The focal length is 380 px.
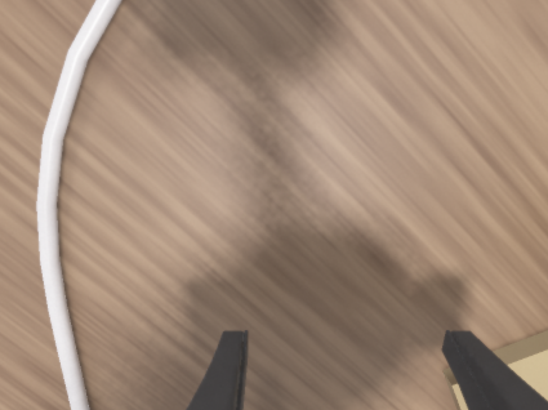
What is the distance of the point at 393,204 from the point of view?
12.5cm

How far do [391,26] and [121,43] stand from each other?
0.081 metres

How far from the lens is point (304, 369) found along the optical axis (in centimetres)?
14.2

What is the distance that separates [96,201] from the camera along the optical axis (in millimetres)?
123

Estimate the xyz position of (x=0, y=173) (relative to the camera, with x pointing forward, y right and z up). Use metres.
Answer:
(0.120, -0.086, 0.010)

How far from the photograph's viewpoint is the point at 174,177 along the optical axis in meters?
0.121

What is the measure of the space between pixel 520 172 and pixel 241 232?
0.095 m

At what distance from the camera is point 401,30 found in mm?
109

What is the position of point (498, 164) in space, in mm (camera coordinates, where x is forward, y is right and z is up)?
(121, 74, 14)

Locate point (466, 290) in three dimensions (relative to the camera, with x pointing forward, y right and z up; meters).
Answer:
(0.134, 0.068, -0.030)

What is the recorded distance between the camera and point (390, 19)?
10.8 cm

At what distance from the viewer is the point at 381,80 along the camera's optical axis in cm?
11.3

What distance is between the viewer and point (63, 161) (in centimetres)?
11.9

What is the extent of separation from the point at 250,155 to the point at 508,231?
9.2 cm

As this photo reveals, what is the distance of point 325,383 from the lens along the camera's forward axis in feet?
0.474

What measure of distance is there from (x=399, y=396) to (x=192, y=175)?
4.44 inches
